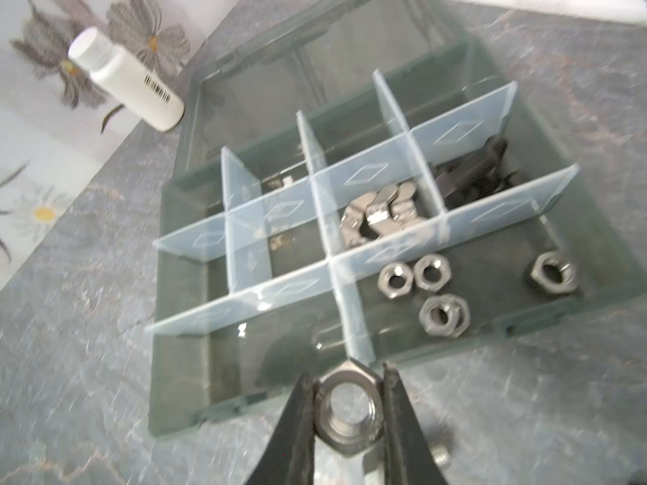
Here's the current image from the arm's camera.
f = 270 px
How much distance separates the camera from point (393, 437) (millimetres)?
67 millimetres from the camera.
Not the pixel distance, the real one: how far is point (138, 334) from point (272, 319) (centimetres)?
approx 15.3 centimetres
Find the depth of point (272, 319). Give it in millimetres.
That's 238 millimetres.
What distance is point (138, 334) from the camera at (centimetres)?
29.3 centimetres.
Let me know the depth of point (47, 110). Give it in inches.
About 15.5 inches from the camera.
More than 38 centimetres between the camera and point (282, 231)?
no
